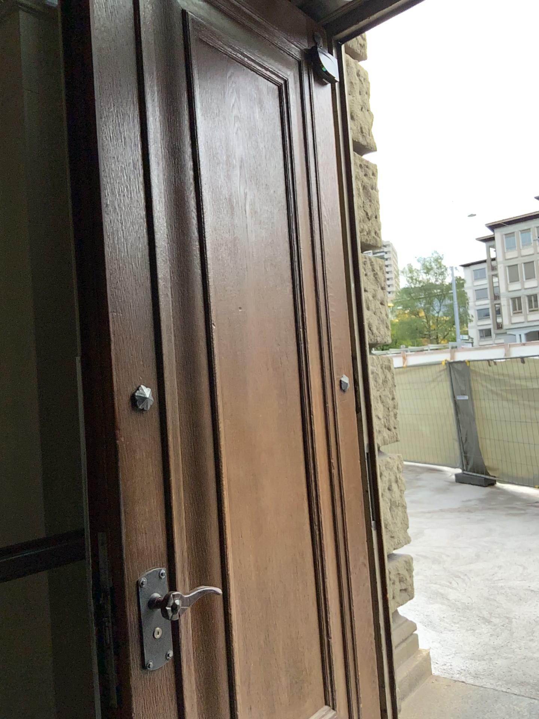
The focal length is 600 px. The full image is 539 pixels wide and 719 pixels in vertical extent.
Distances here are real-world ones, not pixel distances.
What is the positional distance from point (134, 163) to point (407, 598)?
3575mm

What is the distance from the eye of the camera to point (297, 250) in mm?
2027

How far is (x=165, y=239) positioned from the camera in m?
1.53

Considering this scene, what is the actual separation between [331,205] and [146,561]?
1.44 meters

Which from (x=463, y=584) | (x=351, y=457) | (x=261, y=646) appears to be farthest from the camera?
(x=463, y=584)

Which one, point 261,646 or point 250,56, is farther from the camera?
point 250,56

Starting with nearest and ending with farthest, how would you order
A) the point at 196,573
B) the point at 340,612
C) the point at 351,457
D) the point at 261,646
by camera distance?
the point at 196,573
the point at 261,646
the point at 340,612
the point at 351,457

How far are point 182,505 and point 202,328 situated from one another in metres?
0.46

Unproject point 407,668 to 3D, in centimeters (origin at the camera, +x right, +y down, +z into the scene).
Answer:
(67, 153, 296)

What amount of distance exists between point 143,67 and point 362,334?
1464 mm

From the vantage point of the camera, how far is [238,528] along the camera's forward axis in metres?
1.65

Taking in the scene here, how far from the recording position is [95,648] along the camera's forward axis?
4.41ft

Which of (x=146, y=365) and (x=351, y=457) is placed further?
(x=351, y=457)

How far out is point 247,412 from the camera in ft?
5.69

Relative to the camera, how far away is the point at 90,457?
1.37 metres

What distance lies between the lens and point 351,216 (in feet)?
7.93

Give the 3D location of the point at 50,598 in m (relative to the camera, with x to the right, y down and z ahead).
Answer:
(-0.81, 0.88, 2.20)

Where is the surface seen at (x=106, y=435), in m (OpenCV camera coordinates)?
(-0.37, 0.18, 1.35)

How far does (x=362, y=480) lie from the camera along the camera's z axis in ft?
7.33

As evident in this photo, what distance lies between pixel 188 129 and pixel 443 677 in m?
2.78

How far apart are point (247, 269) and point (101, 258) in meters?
0.53

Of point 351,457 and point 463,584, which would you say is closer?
point 351,457

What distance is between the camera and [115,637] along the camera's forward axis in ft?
4.34
